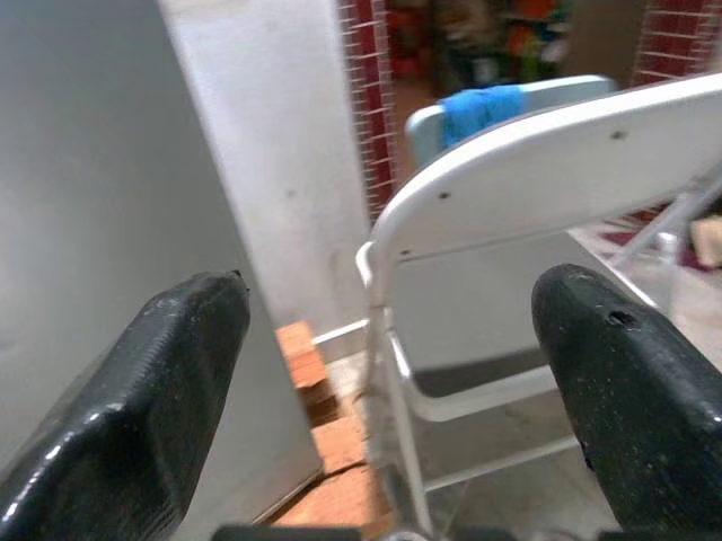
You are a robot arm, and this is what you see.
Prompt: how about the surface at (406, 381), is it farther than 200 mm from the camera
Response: yes

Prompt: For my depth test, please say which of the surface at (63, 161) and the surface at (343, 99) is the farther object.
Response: the surface at (343, 99)

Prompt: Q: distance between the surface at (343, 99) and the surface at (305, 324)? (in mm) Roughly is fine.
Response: about 471 mm

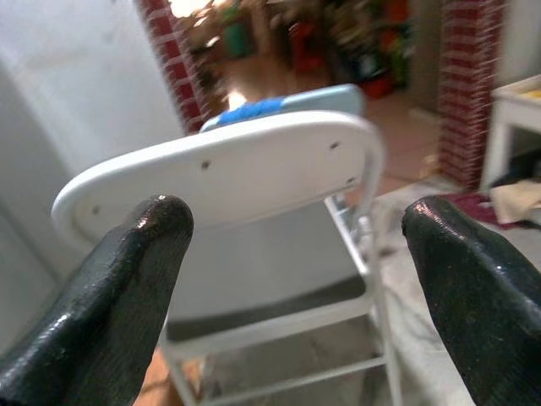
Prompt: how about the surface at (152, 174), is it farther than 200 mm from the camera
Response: yes

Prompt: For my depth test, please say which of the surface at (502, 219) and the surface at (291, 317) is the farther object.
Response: the surface at (502, 219)

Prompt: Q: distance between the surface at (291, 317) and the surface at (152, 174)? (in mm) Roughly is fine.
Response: about 327 mm

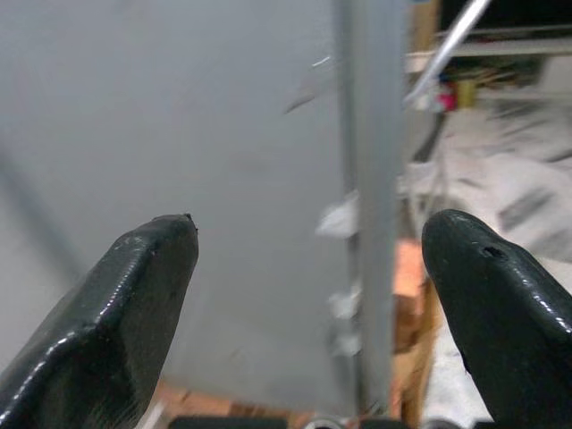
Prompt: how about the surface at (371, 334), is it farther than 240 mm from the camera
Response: yes

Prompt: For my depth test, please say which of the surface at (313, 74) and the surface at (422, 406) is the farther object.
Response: the surface at (422, 406)

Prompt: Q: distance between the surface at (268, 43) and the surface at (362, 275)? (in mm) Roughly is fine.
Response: about 256 mm

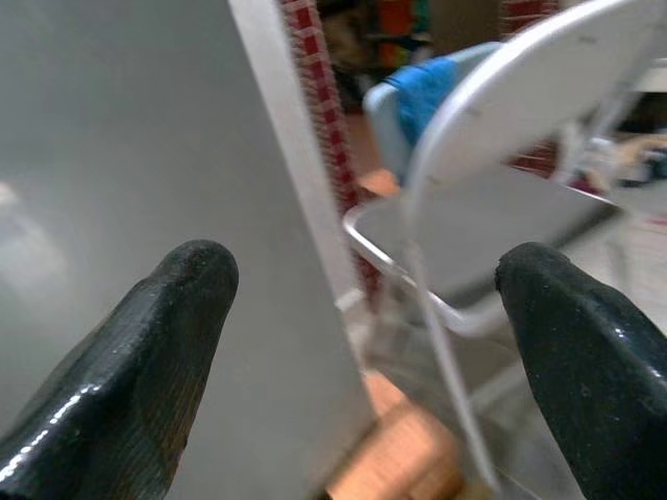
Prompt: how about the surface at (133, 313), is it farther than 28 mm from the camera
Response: yes

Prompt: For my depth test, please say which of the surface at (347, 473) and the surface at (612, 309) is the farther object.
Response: the surface at (347, 473)

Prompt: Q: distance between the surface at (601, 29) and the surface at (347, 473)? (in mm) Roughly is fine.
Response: about 686 mm

